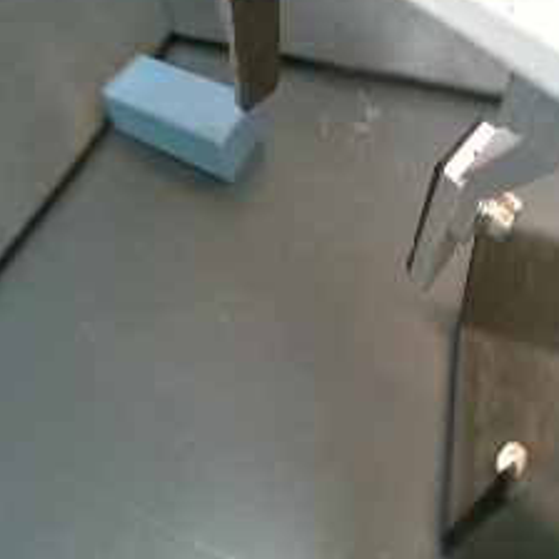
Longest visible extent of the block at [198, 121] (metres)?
0.107 m
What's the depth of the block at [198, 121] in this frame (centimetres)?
24.5 cm
